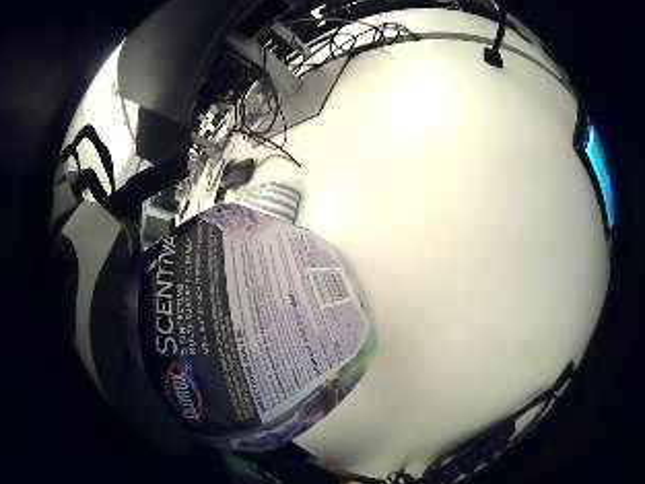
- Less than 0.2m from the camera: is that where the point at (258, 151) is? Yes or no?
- No
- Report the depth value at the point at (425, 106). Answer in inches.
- Looks like 4.7in.
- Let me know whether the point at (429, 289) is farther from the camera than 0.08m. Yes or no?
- Yes
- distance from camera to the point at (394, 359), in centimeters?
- Looks like 10.6cm.
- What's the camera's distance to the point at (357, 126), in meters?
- It's roughly 0.172m from the lens.
